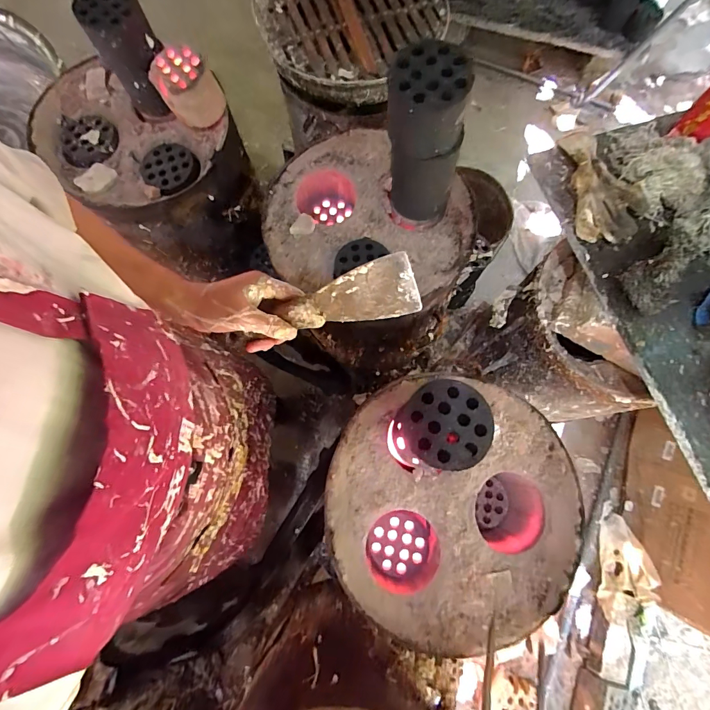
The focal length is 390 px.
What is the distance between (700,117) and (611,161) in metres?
0.152

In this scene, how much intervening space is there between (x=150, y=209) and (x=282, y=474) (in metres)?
0.919

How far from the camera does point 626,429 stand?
137.4 cm

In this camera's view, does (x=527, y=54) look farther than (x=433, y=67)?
Yes

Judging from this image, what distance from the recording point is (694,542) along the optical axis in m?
1.158

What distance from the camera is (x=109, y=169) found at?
2.372 feet

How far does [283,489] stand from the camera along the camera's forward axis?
4.357 ft

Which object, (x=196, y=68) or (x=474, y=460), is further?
(x=196, y=68)

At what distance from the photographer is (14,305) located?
0.682ft

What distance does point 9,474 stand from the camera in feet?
0.663

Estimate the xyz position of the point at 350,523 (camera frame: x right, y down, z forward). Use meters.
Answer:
(-0.005, 0.241, 0.582)

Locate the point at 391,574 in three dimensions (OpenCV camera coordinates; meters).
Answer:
(0.061, 0.355, 0.660)

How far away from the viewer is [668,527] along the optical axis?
1235mm

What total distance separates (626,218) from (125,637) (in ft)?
4.786

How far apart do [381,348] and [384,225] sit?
249mm

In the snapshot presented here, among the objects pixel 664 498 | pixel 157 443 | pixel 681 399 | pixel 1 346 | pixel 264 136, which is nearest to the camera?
pixel 1 346

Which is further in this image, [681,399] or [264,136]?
[264,136]

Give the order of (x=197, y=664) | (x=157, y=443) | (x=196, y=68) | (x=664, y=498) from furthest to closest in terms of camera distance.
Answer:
(x=664, y=498) → (x=197, y=664) → (x=196, y=68) → (x=157, y=443)

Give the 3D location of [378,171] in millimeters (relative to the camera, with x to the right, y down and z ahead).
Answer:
(43, -338, 694)

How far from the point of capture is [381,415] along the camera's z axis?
2.004ft

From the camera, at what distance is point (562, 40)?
5.393 feet

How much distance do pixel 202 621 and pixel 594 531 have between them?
120.7cm

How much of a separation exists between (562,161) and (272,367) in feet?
3.480
